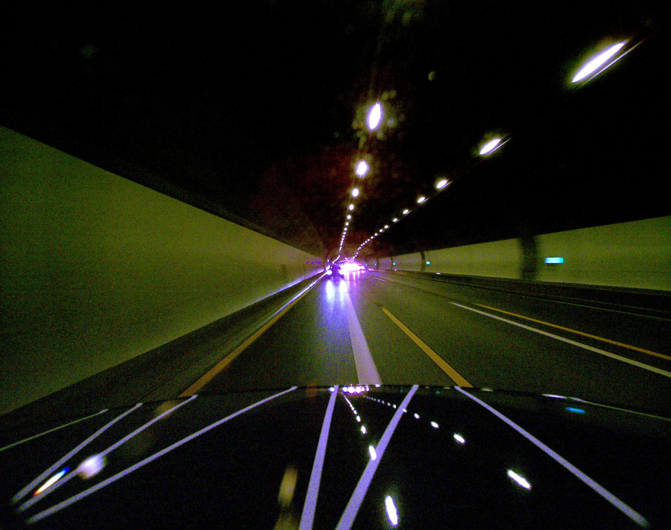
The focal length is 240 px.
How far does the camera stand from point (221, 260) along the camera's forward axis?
7426mm

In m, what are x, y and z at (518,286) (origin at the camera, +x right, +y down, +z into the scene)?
(12.88, 1.32, 16.70)

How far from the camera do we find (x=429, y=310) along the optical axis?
9.26 meters

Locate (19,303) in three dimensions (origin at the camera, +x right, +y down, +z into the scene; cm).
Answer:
(-367, 41, 272)

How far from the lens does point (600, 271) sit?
11659 mm

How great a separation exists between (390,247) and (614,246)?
38783 millimetres

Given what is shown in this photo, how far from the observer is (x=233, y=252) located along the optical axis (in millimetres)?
8274

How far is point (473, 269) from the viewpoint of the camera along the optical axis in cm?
2279

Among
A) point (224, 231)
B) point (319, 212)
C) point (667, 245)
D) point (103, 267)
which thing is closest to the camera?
point (103, 267)

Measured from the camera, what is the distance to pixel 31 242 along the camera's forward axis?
2.86 metres

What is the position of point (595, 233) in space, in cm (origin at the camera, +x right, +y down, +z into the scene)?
(1273, -167, 1162)

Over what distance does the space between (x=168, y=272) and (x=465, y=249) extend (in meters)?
24.7

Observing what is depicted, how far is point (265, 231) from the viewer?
36.7 ft

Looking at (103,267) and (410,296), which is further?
(410,296)

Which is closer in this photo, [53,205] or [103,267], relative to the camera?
[53,205]

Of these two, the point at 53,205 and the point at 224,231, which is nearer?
the point at 53,205

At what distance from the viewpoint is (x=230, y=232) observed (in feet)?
25.9

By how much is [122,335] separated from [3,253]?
70.2 inches

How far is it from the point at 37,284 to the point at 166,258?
223cm

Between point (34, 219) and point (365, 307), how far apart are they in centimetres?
910

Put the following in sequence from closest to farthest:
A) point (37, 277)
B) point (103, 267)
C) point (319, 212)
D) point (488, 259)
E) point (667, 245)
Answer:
point (37, 277), point (103, 267), point (667, 245), point (319, 212), point (488, 259)

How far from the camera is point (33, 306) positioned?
284 centimetres

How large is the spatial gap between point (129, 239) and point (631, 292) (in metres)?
17.8
